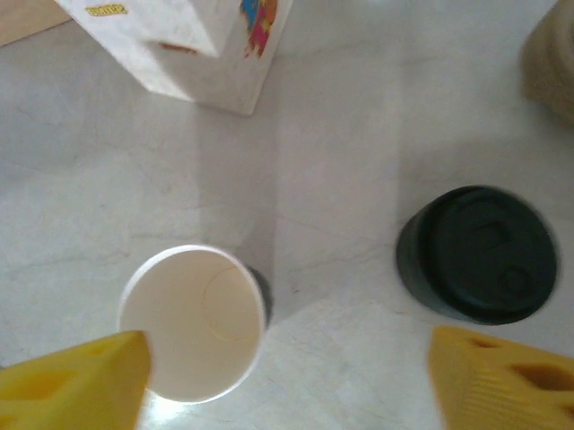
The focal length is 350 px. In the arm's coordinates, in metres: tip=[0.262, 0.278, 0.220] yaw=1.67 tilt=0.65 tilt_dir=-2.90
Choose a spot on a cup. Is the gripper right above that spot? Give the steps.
Cup: at (193, 322)
Going straight down, the gripper lands at: (313, 302)
Gap right in the image ≈ -0.096 m
Gap up in the image ≈ -0.016 m
Image right, in the arm's axes = (cos(yaw), sin(yaw)) = (cos(1.67), sin(1.67)) = (-0.099, 0.995)
Image up, in the arm's axes = (-sin(yaw), cos(yaw)) = (-0.995, -0.099)
Move = gap right * image right + gap up * image up = -0.096 * (-0.099, 0.995) + (-0.016) * (-0.995, -0.099) = (0.025, -0.094) m
Target = tip + move = (0.262, 0.278) + (0.025, -0.094) = (0.287, 0.184) m
Distance to move = sqrt(0.025^2 + (-0.094)^2) = 0.097 m
Lined up (within 0.02 m)? 0.097 >= 0.02, so no
